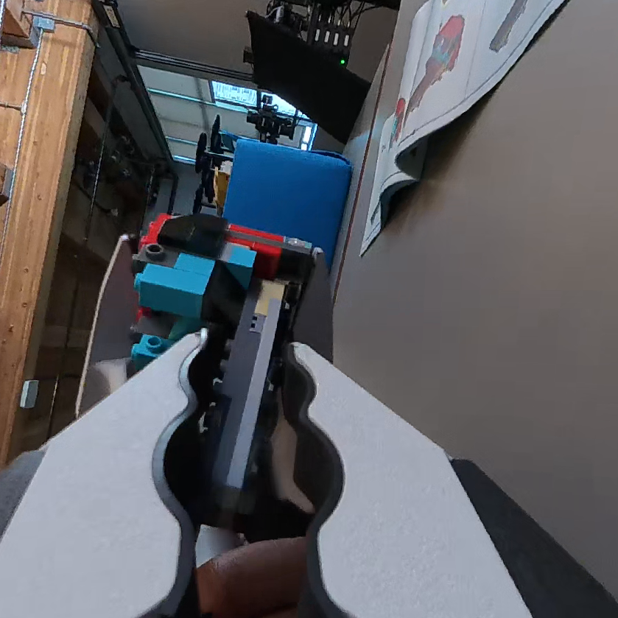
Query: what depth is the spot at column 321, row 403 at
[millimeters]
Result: That's 107 mm.
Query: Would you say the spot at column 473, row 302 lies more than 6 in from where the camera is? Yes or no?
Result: yes
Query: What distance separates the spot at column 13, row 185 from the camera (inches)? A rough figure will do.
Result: It's roughly 192 in from the lens.
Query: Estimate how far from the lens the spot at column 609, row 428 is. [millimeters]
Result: Estimated at 139 mm.
